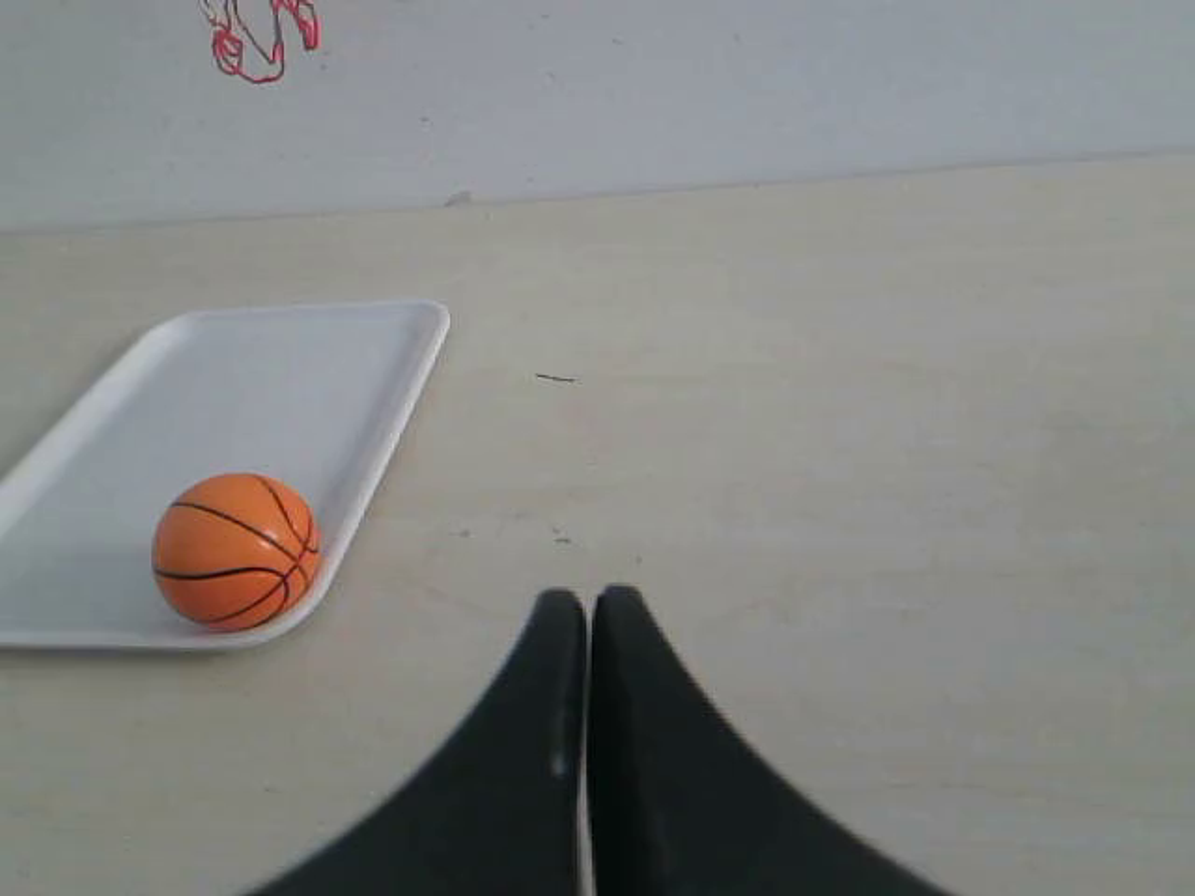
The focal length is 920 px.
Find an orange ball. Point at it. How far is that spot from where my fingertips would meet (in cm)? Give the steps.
Where the fingertips would meet: pixel (590, 655), depth ≈ 12.0 cm
Orange ball: pixel (236, 549), depth ≈ 33.8 cm
Ahead = object depth - fingertip depth = 33.8 - 12.0 = 21.8 cm
Right of the fingertips ≈ -13.0 cm
Down from the fingertips ≈ 1.9 cm
Distance = √(ahead² + right² + down²) = √(21.8² + (-13.0)² + 1.9²) = 25.5 cm
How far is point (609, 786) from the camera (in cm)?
9.0
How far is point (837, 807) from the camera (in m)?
0.28
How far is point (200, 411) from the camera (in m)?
0.51
